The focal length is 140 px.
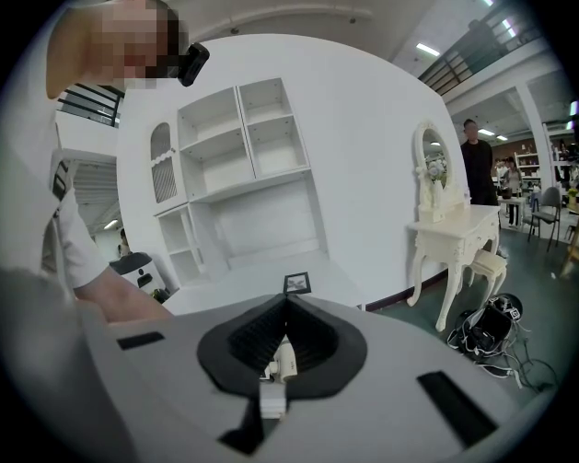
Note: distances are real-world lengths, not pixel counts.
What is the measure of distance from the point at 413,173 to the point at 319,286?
4.014ft

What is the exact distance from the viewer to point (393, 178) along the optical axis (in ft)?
2.962

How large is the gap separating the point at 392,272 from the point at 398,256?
161 millimetres

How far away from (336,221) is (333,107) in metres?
0.865

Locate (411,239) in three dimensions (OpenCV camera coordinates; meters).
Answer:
(1.081, 0.080, 1.011)

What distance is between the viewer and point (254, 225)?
3.240ft

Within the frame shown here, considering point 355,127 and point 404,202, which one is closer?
point 355,127

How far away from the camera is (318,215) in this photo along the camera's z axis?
2.595 ft

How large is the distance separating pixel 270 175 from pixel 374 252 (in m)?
0.970

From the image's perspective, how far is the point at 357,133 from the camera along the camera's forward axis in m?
0.837

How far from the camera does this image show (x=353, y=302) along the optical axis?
0.409m

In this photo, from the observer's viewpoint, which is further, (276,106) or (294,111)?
(276,106)

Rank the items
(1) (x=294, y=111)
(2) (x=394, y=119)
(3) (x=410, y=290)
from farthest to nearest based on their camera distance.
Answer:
(3) (x=410, y=290) > (2) (x=394, y=119) > (1) (x=294, y=111)

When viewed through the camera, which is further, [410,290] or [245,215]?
[410,290]

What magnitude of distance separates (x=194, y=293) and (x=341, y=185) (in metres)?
1.166

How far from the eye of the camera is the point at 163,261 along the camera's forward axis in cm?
107.4

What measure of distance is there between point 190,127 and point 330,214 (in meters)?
1.186

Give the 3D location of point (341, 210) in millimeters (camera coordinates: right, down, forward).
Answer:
(373, -150, 947)

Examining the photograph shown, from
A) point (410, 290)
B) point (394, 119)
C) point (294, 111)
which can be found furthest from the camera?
point (410, 290)

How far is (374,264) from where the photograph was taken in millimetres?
1043

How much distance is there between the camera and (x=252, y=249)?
1.017 metres

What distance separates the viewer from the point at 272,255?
989 mm

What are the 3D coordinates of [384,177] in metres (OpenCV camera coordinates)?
(0.725, -0.411, 0.901)
